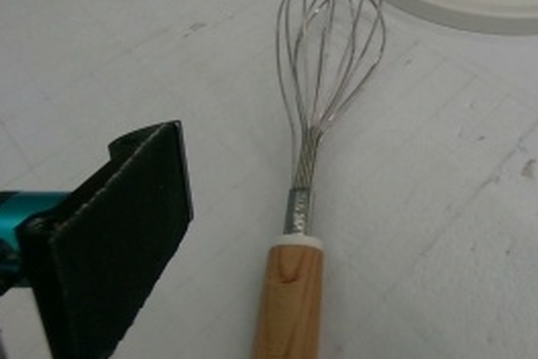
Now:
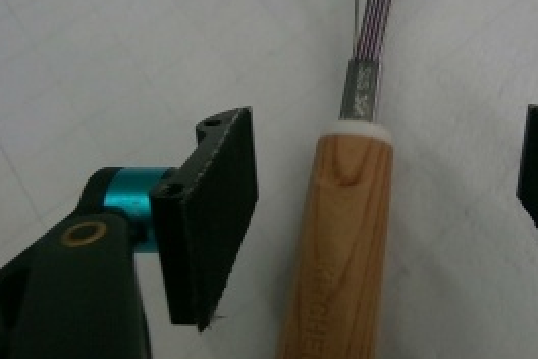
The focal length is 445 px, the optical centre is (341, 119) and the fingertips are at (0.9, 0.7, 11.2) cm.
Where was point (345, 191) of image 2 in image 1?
[287, 287]
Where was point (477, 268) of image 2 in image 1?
[395, 341]
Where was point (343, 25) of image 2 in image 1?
[287, 162]
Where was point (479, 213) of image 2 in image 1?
[394, 297]
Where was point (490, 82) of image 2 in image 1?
[398, 195]
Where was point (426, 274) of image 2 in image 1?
[357, 349]
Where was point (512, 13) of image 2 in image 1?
[412, 142]
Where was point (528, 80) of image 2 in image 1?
[427, 191]
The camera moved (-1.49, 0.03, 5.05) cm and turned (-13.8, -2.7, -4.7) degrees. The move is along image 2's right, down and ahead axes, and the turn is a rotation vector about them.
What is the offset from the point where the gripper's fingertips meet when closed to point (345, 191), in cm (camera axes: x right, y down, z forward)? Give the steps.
Match in image 1: (287, 287)
Lens distortion: small
With the camera's turn undone = (287, 287) rotated by (13.8, 2.7, 4.7) degrees = (302, 169)
Disparity in x = 302 - 345 = -43 px
Pixels from centre = 302 - 341 = -39 px
Depth = (focal length * move right - pixels from centre * move ahead) / disparity = (445 * (-1.49) - (-39) * 5.05) / (-43) = (-663.05 - (-196.95)) / (-43) = -466.1 / (-43) = 10.8 cm
Right of the camera = (x - centre x) * depth / focal length = (345 - 341) * 10.8 / 445 = 0.1 cm
Down from the camera = (y - centre y) * depth / focal length = (191 - 119) * 10.8 / 445 = 1.7 cm
From the fingertips = (right, down, depth) - fingertips = (0.1, 1.7, 10.8) - (0.9, 0.7, 11.2) = (-0.8, 1.0, -0.4) cm
Between the fingers? yes
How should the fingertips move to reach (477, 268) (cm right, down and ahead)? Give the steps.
Match in image 1: (395, 341)
Lens distortion: small
With the camera's turn undone = (395, 341) rotated by (13.8, 2.7, 4.7) degrees = (398, 224)
Disparity in x = 398 - 477 = -79 px
Pixels from centre = 398 - 341 = 57 px
Depth = (focal length * move right - pixels from centre * move ahead) / disparity = (445 * (-1.49) - 57 * 5.05) / (-79) = (-663.05 - 287.85) / (-79) = -950.9 / (-79) = 12.0 cm
Right of the camera = (x - centre x) * depth / focal length = (477 - 341) * 12.0 / 445 = 3.7 cm
Down from the camera = (y - centre y) * depth / focal length = (268 - 119) * 12.0 / 445 = 4.0 cm
From the fingertips = (right, down, depth) - fingertips = (3.7, 4.0, 12.0) - (0.9, 0.7, 11.2) = (2.8, 3.3, 0.8) cm
Between the fingers? no
